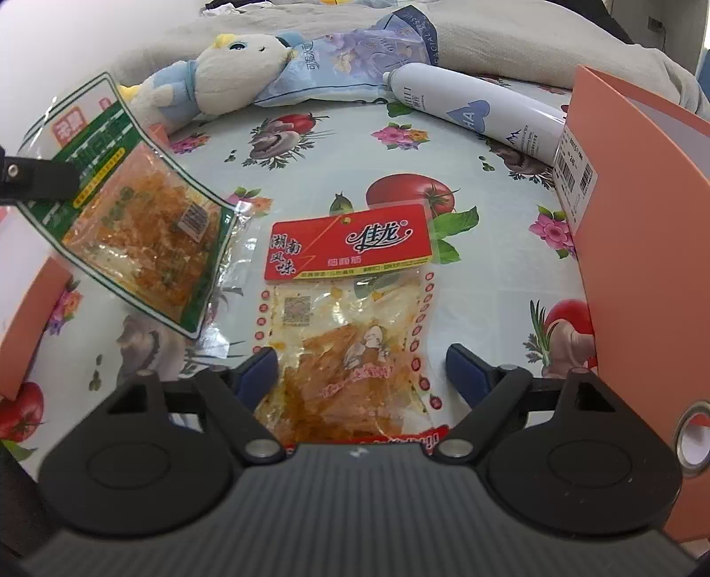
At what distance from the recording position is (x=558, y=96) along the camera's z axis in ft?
1.36

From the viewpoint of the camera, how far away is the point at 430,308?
180mm

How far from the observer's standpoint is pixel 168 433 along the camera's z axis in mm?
52

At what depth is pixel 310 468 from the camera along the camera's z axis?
0.05 meters

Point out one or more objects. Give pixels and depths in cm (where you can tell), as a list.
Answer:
- green-bordered snack packet (133, 213)
- red-headed snack packet (351, 284): 18.7 cm
- white spray can (475, 111): 29.2 cm
- bedsheet (311, 169): 28.3 cm

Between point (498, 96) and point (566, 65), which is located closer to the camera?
point (498, 96)

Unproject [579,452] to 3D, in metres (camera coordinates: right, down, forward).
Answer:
(0.042, 0.035, 0.046)

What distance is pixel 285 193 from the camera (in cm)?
26.1

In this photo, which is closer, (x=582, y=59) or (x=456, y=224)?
(x=456, y=224)

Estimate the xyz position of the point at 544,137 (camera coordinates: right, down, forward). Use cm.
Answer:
(17.2, -12.6, 25.5)

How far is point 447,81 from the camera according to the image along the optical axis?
30.3 centimetres

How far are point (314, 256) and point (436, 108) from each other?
0.24 m

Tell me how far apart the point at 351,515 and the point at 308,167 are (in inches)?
11.20

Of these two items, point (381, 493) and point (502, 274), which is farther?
point (502, 274)

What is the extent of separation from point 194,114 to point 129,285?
12.85 inches

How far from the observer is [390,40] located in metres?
0.34

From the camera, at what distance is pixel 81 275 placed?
207mm

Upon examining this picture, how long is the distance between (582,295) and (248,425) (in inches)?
8.12
